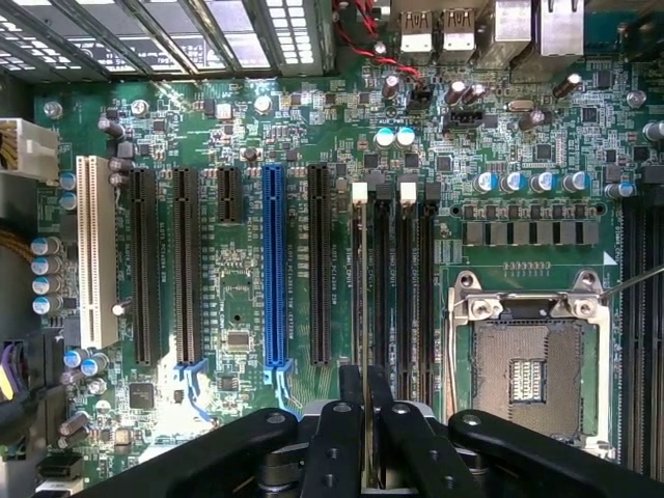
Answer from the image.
distance camera the spot at (509, 37)
Use mm. Answer: 159 mm
How far off is the spot at (324, 379) from whoever took this picture? Use mm. Answer: 193 mm
What's the camera depth reading for the spot at (266, 42)? Use mm. Answer: 156 mm
